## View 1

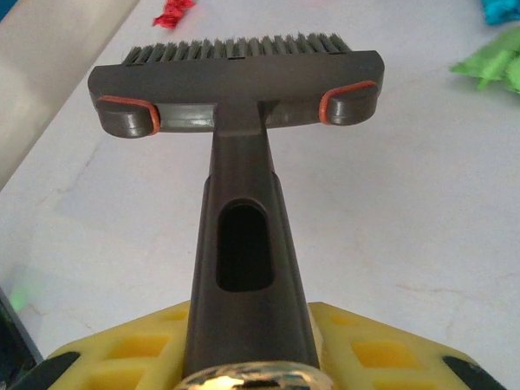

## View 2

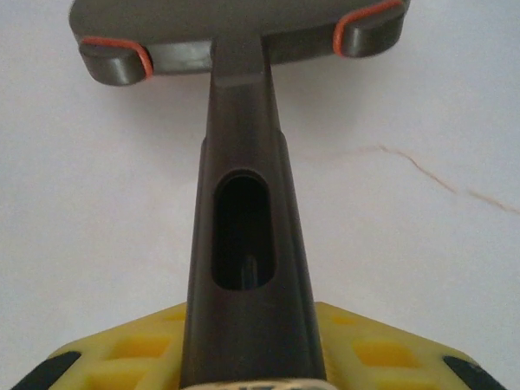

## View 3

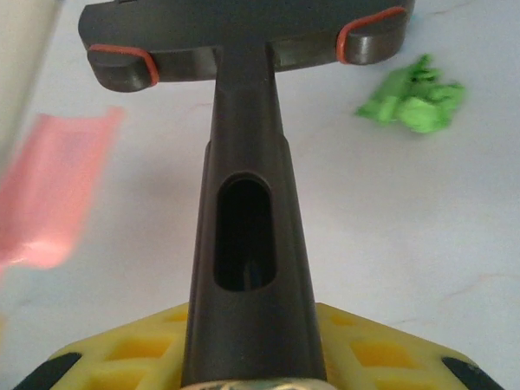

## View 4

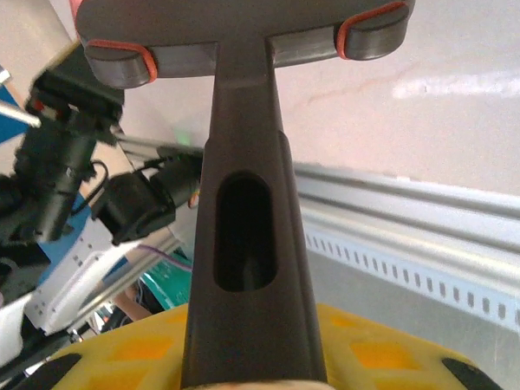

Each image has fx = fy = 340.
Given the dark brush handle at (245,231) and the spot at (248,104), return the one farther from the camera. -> the spot at (248,104)
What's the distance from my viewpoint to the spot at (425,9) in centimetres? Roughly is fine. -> around 18 cm
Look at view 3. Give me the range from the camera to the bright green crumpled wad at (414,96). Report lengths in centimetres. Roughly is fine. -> around 24 cm
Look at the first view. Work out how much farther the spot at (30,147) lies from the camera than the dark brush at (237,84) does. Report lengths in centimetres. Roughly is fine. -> around 49 cm
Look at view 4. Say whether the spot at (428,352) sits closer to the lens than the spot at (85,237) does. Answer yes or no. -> yes
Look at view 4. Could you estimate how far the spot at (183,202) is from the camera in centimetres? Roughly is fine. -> around 49 cm
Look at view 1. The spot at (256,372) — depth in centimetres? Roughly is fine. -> around 5 cm
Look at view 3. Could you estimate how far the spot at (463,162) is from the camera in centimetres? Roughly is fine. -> around 24 cm
